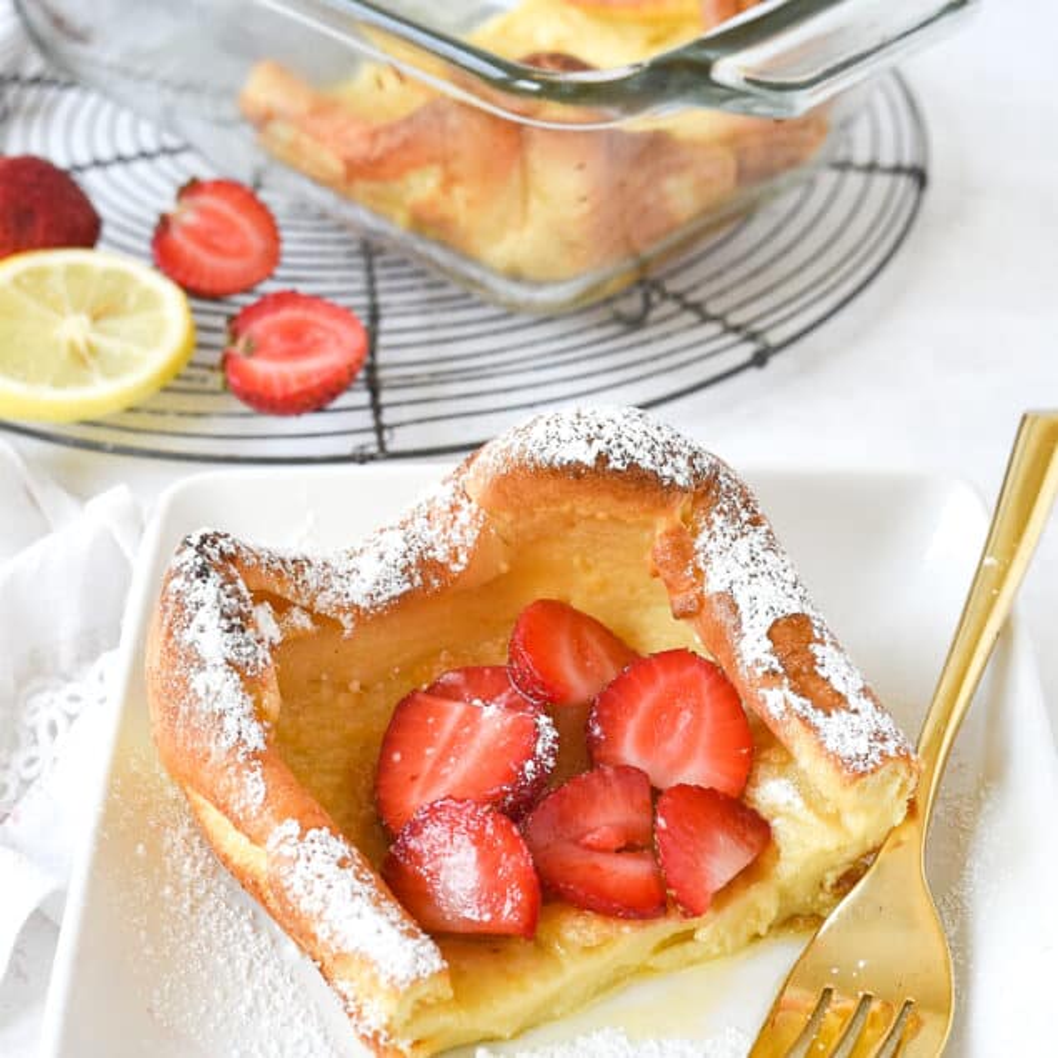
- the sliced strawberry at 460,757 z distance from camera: 40.0 cm.
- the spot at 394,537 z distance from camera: 42.9 cm.
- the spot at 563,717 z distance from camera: 41.7 cm.
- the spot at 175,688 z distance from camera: 39.6 cm.
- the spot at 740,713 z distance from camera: 40.9 cm.
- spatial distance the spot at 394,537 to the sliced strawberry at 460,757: 4.8 cm.
